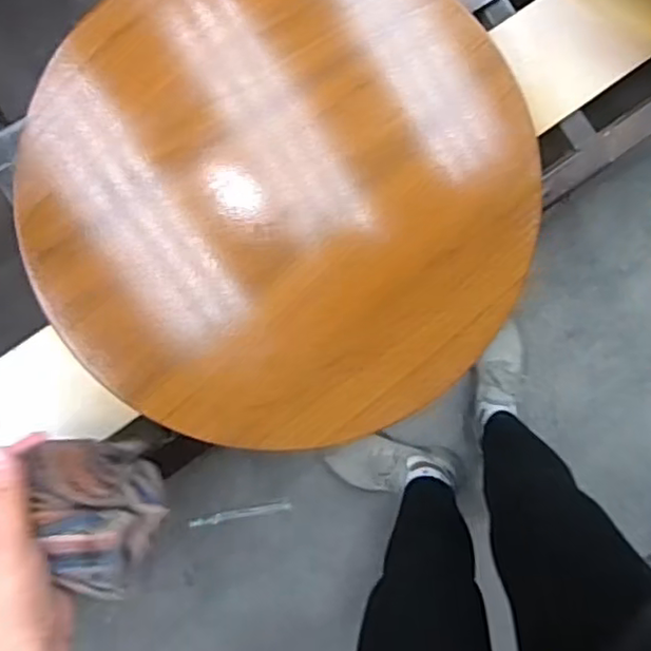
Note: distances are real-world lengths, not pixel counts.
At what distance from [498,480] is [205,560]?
67.9 centimetres

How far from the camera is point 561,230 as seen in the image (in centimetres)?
127.6

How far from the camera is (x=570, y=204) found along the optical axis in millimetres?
1256

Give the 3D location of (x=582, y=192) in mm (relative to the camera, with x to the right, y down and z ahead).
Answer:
(532, -277, 1238)

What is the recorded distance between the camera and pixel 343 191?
0.517m

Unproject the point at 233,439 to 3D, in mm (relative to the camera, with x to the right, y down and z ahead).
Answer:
(-66, 80, 545)

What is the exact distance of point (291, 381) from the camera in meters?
0.543

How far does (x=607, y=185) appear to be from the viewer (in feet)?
3.994

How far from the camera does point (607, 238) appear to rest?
1236 millimetres

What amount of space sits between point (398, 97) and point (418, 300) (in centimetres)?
34.2

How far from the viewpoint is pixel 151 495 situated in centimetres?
55.6

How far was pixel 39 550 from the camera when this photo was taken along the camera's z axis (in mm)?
489

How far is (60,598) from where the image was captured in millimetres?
503

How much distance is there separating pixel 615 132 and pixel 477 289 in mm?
253

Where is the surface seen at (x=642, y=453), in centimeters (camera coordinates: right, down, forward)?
(64.2, 23.9, 130.4)

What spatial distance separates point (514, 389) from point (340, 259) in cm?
79.3
